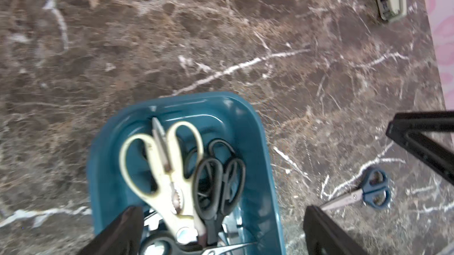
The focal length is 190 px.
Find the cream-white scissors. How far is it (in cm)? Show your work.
Location: (164, 156)
Opposite edges: (123, 177), (192, 182)
Size in pixels = √((192 − 123)² + (182 − 177)²) = 69 px
Physical size ≈ 6.8 cm
Depth = focal length × physical size / size in pixels = 190 × 6.8 / 69 = 18.7 cm
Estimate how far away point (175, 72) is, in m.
0.25
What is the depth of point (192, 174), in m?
0.22
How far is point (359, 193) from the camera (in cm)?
33.7
